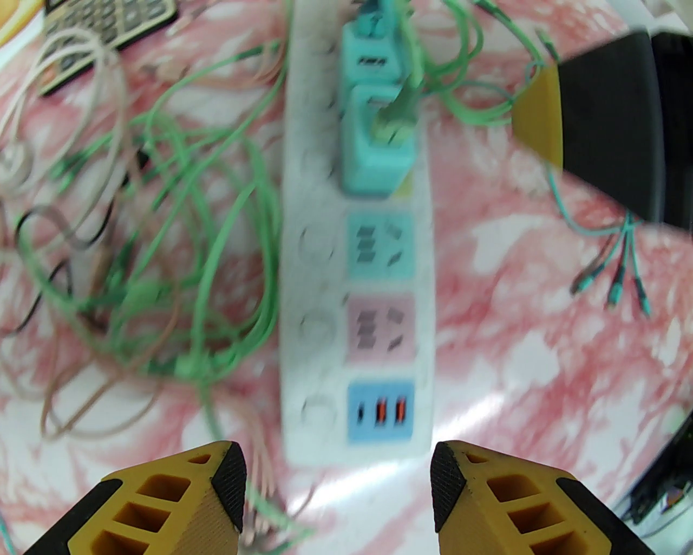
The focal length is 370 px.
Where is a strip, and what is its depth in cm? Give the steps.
Position in the image: (308, 179)
Opposite edges: (282, 233), (433, 235)
Size in the image = √((433 − 282)² + (235 − 233)²) = 151 px
Actual size ≈ 7.6 cm
Distance = focal length × actual size ÷ size in the image = 370 × 7.6 ÷ 151 = 18.6 cm
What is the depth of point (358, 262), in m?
0.179
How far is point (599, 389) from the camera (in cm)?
21.3
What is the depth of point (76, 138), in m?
0.204
